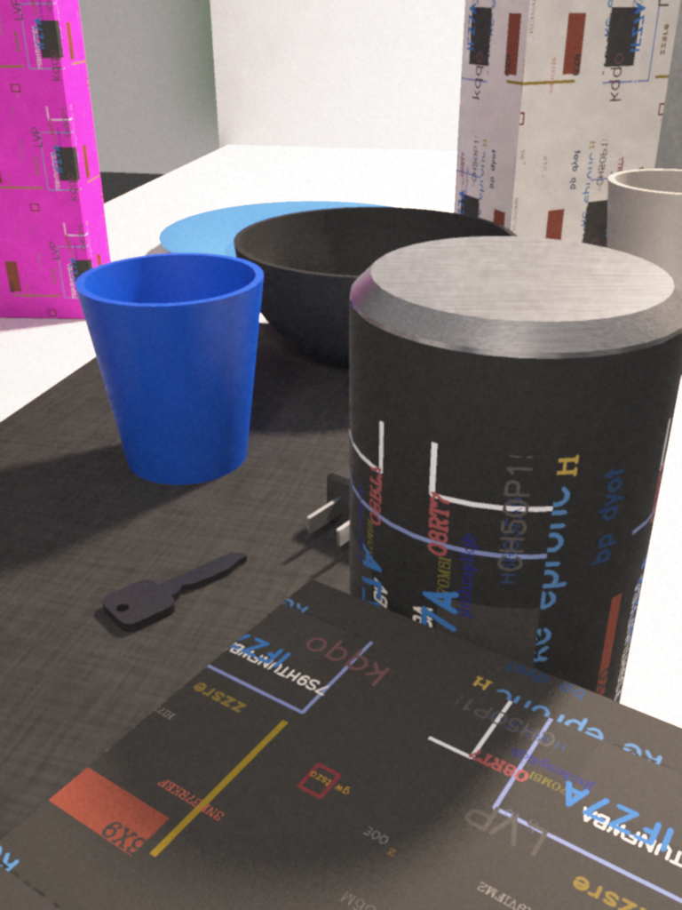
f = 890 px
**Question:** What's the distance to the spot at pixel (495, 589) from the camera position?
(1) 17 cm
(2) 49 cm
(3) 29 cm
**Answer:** (1) 17 cm

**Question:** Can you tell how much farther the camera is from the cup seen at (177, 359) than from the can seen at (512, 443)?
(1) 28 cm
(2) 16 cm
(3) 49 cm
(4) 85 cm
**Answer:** (2) 16 cm

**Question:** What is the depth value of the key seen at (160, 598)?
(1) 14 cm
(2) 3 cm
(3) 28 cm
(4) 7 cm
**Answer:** (3) 28 cm

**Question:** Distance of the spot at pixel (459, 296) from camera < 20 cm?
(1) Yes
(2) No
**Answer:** (1) Yes

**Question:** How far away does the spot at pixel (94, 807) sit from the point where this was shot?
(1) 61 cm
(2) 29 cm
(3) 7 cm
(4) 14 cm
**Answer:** (4) 14 cm

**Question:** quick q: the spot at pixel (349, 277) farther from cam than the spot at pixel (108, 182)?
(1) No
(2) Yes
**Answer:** (1) No

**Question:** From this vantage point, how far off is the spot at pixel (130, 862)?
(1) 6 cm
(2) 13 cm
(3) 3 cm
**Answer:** (2) 13 cm

